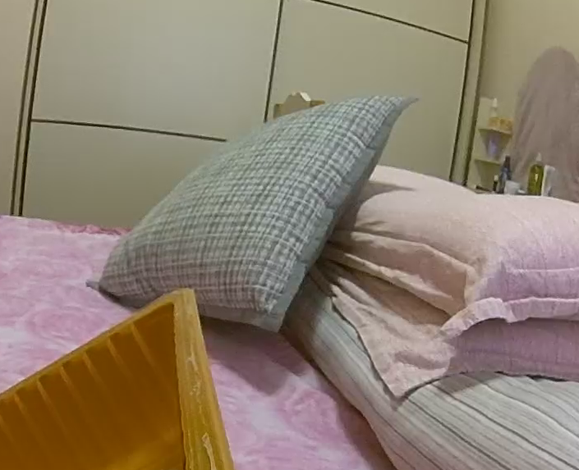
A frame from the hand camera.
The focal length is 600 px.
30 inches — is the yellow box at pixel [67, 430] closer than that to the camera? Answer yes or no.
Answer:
yes
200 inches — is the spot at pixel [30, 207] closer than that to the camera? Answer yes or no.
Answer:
yes
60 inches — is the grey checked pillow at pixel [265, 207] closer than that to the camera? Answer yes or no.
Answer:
yes
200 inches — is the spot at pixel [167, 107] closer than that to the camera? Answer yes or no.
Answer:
yes
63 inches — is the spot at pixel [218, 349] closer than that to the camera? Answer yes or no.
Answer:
yes
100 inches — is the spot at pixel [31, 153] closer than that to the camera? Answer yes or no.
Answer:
yes
